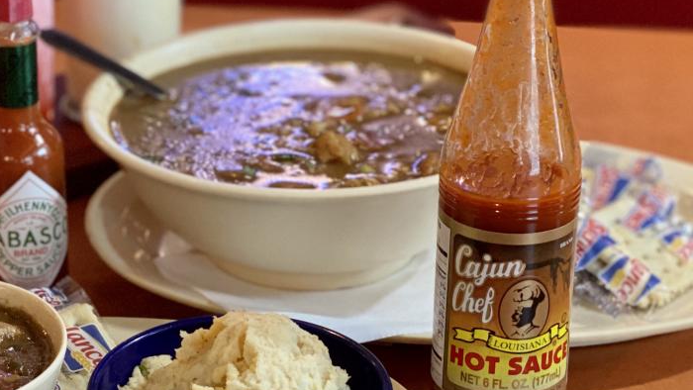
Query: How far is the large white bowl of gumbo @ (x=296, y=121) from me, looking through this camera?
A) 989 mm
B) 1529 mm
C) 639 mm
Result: A
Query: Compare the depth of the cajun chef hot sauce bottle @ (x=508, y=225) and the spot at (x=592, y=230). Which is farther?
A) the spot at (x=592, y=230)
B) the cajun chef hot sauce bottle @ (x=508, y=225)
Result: A
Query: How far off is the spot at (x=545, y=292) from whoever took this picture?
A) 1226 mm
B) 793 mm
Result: B
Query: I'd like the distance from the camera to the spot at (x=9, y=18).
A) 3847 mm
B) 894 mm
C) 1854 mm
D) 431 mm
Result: B
